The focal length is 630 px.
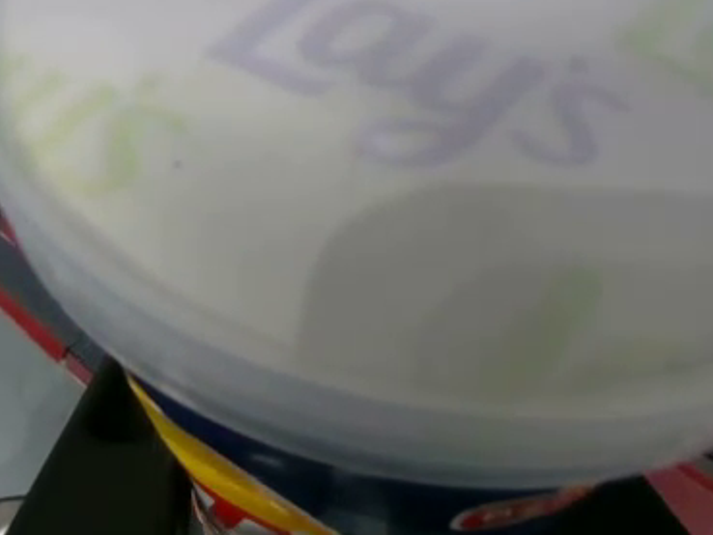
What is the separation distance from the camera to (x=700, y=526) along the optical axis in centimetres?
27.0

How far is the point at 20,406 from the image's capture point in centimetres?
113.7

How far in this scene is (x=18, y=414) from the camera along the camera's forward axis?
3.713ft

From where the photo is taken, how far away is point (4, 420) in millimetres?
1125

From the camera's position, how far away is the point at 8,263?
1176mm

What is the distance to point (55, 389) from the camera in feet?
3.794

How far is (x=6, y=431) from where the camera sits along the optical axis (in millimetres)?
1116

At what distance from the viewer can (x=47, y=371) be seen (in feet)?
3.841
